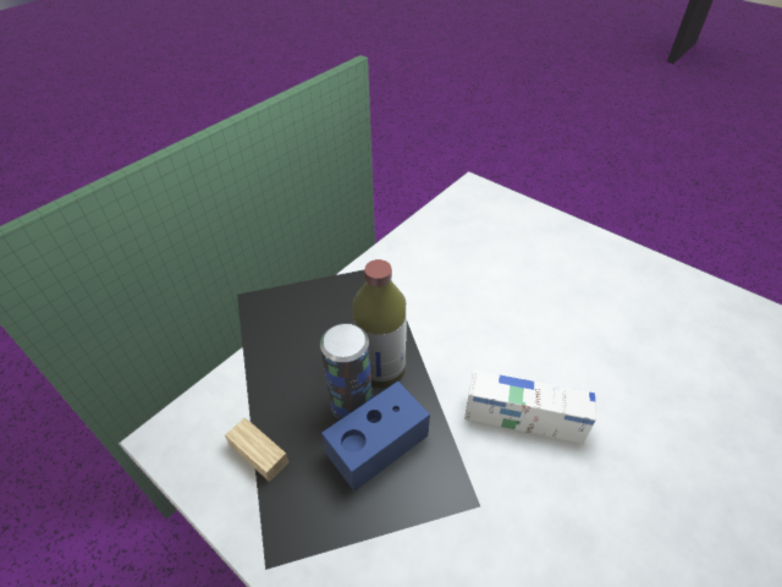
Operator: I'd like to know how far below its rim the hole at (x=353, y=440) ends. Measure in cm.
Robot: 1.3
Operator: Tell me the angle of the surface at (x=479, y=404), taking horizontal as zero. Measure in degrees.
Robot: 90
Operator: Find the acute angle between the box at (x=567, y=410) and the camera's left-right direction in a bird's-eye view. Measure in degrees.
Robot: 14
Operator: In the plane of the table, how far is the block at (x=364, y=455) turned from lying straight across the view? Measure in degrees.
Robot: 38
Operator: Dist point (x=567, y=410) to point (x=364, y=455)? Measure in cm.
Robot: 23.4
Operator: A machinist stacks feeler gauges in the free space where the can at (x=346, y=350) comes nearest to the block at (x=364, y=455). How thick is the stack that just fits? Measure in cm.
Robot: 0.7
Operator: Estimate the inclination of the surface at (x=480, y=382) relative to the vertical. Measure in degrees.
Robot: 90
